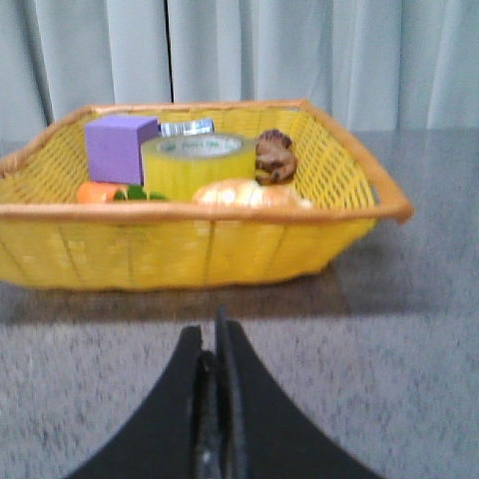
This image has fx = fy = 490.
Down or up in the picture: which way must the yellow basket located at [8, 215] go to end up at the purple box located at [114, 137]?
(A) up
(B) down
A
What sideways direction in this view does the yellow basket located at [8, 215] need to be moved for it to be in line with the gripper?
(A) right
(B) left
A
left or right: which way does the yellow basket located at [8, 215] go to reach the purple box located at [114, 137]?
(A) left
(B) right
B
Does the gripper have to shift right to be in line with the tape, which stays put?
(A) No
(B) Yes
A
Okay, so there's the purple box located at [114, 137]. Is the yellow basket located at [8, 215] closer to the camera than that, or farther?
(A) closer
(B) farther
A
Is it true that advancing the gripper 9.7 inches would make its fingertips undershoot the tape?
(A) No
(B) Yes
B
